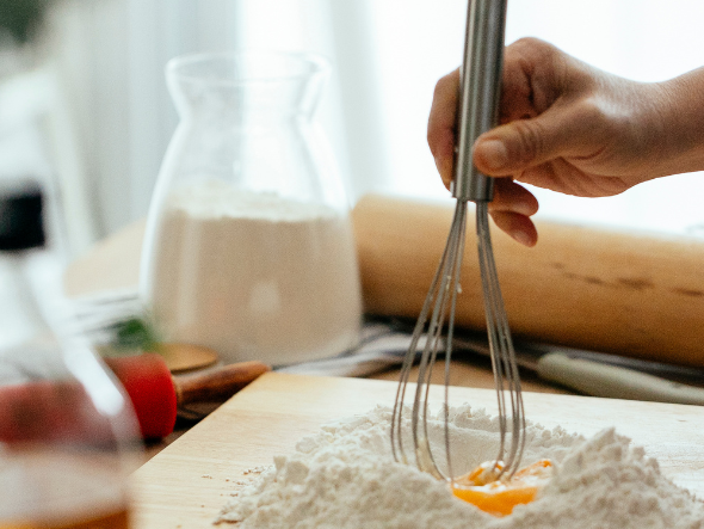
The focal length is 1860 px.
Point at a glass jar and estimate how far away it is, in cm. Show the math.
Location: (251, 215)
Edge pixels: (236, 55), (265, 361)
Size in the image = √((265 − 236)² + (361 − 55)²) = 307 px
Actual size ≈ 19.4 cm
Depth = focal length × actual size / size in the image = 1860 × 19.4 / 307 = 117.5 cm
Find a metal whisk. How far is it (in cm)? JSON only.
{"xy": [452, 260], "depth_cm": 94.7}
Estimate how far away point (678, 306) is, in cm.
115.7
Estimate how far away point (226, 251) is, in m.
1.154
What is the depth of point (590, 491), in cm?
86.1
